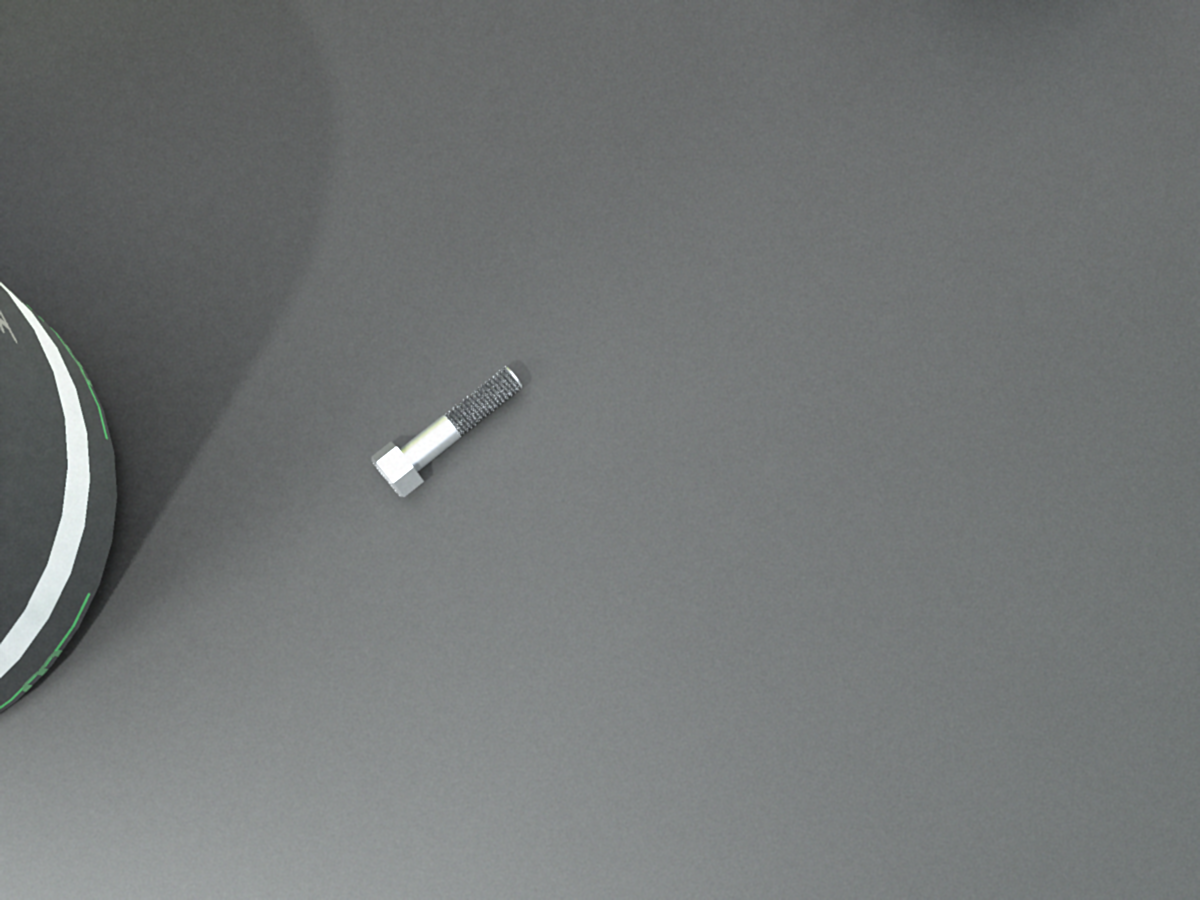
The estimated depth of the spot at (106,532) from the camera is 27.7 centimeters.
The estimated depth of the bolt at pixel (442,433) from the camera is 28.4 centimeters.
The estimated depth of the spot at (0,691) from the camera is 26.5 centimeters.
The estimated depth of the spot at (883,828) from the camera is 27.7 centimeters.
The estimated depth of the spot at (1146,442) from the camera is 29.0 centimeters.
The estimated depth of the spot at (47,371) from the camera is 25.5 centimeters.
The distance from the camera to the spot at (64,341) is 29.3 centimeters.
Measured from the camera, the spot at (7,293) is 26.0 centimeters away.
